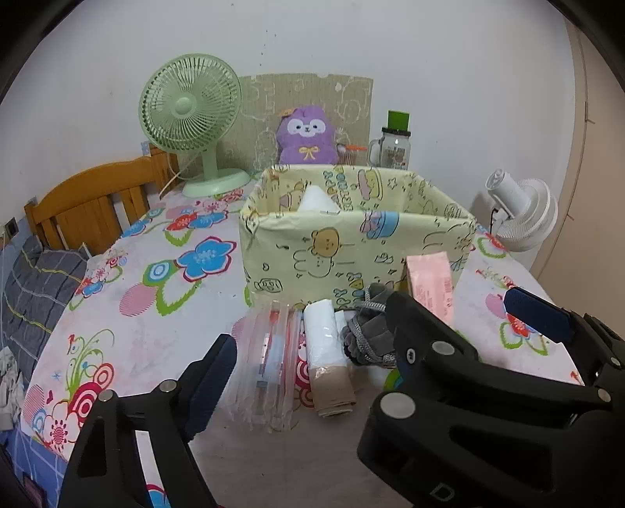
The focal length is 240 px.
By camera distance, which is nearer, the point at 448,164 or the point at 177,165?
the point at 177,165

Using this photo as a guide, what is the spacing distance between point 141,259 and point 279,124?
0.490 metres

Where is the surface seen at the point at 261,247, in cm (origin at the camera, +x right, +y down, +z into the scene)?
(-3.8, -1.7, 16.6)

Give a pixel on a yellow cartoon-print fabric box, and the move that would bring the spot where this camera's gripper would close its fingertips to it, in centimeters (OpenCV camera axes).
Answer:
[351, 254], offset (2.8, -4.8, 4.7)

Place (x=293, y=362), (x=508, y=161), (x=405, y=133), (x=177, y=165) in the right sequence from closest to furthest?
(x=293, y=362)
(x=405, y=133)
(x=177, y=165)
(x=508, y=161)

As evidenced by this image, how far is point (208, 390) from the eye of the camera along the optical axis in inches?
2.76

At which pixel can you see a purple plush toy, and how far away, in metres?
[307, 136], 0.488 metres

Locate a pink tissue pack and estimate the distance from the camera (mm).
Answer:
(429, 285), 175 mm

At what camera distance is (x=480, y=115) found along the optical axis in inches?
20.80

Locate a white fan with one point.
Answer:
(519,211)

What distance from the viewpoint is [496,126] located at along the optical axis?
1.791 feet

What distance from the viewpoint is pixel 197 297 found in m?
0.233

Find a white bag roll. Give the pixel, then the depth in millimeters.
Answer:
[324,351], 169 millimeters

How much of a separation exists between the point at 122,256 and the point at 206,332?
242mm

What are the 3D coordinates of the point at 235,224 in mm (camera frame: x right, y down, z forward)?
(-126, -76, 360)

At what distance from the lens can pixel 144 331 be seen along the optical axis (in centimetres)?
19.2

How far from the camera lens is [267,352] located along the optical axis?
6.39 inches

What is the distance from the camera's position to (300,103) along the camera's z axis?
20.63 inches

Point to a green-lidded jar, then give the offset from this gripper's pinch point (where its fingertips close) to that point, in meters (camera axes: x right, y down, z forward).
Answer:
[392,141], offset (0.182, -0.341, 0.350)

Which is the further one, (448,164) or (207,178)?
(448,164)

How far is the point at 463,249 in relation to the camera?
7.14 inches

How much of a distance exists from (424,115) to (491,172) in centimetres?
36.1

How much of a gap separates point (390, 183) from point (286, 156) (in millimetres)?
308
